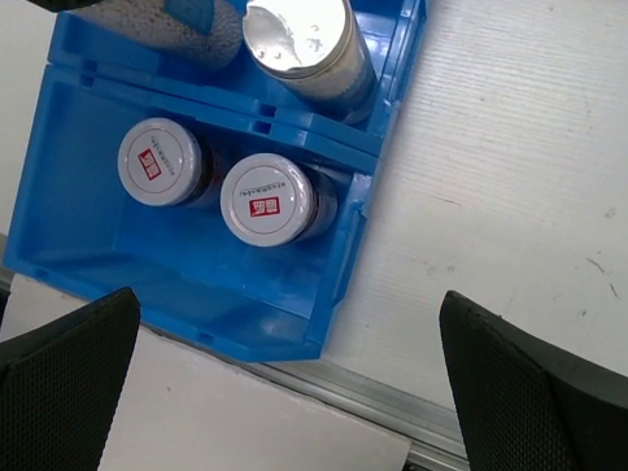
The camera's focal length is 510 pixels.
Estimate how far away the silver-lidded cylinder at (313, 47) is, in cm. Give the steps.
Actual size ≈ 5.8 cm
Edges: (261, 68), (359, 29)
Size in pixels = sqrt((359 - 261)^2 + (68 - 29)^2) = 105 px
Depth = focal length * actual size / size in pixels = 510 * 5.8 / 105 = 28.2 cm
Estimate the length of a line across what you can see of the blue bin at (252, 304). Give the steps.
Actual size ≈ 24.1 cm
Edges: (49, 56), (380, 154)
Size in pixels = sqrt((380 - 49)^2 + (154 - 56)^2) = 345 px
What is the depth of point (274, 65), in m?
0.27
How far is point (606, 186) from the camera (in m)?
0.37
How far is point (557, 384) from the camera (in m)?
0.08
